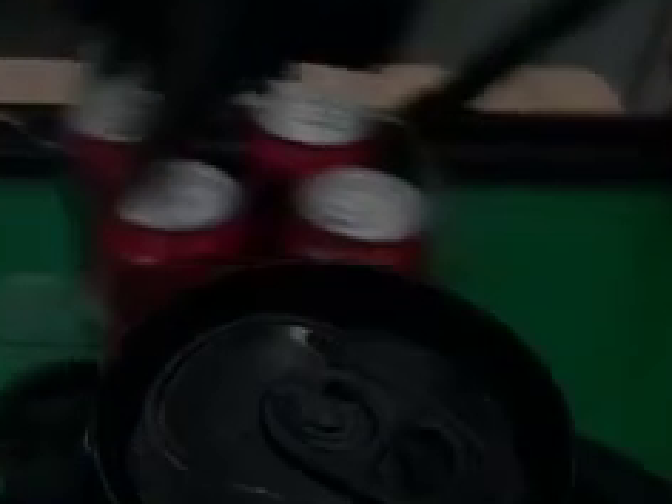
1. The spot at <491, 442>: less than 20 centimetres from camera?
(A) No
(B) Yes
B
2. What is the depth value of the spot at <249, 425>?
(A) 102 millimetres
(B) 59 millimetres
A
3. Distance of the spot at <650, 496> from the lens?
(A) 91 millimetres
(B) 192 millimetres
A
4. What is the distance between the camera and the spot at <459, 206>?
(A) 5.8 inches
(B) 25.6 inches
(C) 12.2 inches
B
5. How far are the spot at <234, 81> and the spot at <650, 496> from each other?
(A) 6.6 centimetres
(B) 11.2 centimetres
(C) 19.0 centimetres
C
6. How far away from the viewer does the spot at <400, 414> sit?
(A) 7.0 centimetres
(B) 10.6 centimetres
B
